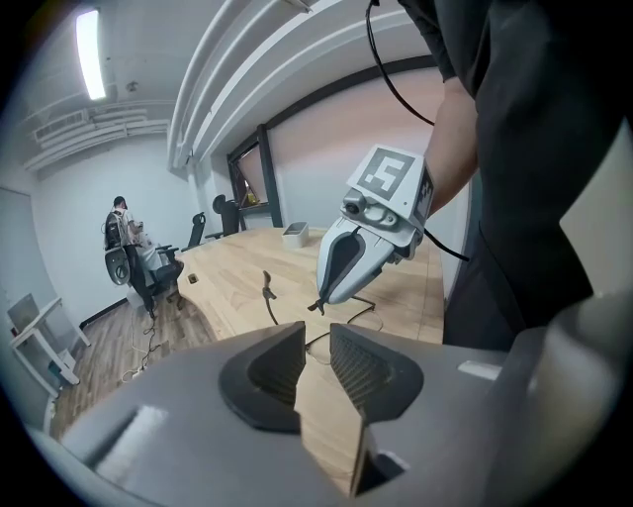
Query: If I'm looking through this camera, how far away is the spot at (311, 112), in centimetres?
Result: 102.6 cm
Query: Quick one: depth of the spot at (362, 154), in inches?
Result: 37.3 in
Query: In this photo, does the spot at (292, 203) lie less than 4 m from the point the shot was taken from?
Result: Yes
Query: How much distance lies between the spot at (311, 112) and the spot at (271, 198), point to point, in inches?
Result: 37.7 in
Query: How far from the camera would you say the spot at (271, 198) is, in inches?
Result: 62.8 in
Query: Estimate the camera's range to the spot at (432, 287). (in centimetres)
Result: 27.9 cm
